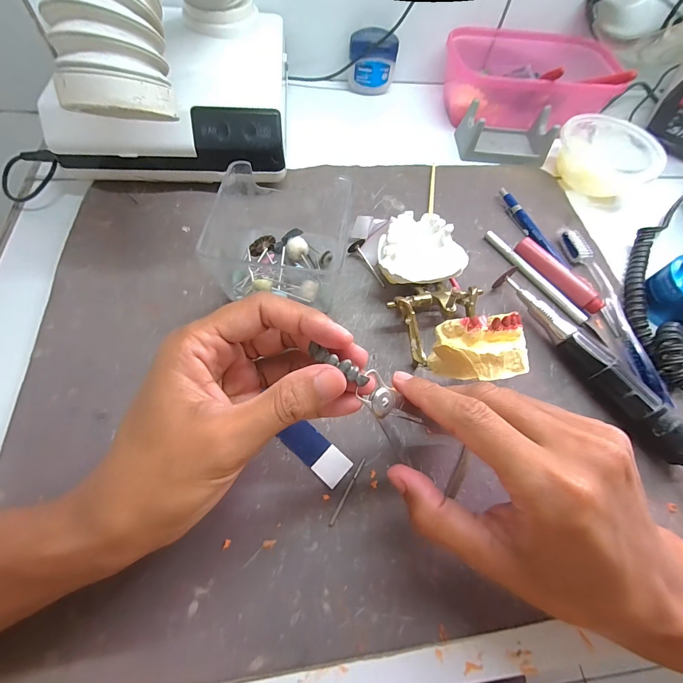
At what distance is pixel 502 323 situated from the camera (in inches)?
7.31

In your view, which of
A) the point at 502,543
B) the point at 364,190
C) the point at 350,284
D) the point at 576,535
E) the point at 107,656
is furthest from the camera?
the point at 364,190

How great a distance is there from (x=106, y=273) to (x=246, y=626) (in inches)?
10.48

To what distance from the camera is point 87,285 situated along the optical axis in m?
0.263

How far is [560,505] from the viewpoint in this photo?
0.123 meters

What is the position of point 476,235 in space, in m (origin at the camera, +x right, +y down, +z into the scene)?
(0.132, -0.103, 0.325)

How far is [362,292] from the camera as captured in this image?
0.285 meters

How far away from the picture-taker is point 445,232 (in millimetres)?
269

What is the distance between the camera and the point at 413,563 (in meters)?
0.198

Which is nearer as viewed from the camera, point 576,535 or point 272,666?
point 576,535

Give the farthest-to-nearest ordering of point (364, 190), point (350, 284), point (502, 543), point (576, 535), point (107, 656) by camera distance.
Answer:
point (364, 190) > point (350, 284) > point (107, 656) > point (502, 543) > point (576, 535)

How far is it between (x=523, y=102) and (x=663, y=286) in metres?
0.297

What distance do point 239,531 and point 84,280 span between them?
22.5cm

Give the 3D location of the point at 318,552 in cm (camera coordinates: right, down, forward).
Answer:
(-1.3, 12.5, 19.8)

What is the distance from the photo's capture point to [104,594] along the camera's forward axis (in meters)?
0.181

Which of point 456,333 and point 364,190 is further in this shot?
point 364,190

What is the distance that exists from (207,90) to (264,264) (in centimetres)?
16.2

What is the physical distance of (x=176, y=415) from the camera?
0.138 meters

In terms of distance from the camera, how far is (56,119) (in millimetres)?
263

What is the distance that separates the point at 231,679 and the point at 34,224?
0.375 meters

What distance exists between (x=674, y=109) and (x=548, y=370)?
380 mm

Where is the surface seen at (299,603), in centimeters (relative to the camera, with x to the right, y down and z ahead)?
(-2.3, 14.6, 18.6)
